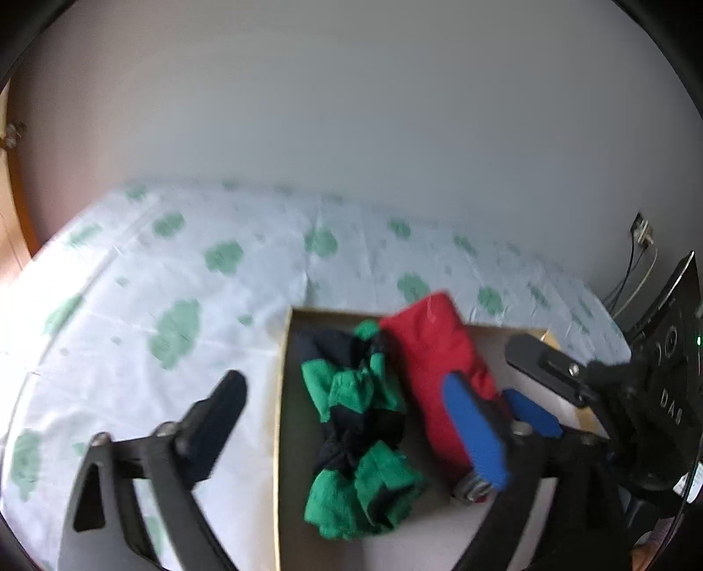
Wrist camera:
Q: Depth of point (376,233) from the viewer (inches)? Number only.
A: 16.0
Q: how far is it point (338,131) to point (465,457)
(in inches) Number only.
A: 16.6
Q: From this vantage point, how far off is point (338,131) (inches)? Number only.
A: 13.8
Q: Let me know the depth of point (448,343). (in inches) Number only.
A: 6.4
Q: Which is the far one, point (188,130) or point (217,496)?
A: point (188,130)
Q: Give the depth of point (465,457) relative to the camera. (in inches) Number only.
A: 4.9
